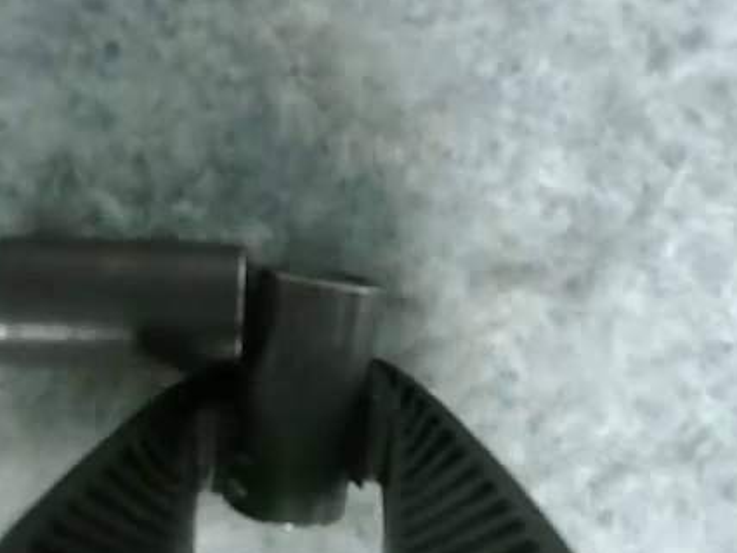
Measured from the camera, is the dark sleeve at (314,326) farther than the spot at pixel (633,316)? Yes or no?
No
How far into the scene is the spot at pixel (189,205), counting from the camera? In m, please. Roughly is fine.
Approx. 0.11 m
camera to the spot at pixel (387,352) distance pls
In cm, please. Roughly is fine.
Approx. 12 cm
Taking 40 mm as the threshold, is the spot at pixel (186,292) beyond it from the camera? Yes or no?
Yes
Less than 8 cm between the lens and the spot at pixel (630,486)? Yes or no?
No
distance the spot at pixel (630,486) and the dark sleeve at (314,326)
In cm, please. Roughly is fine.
Approx. 6 cm
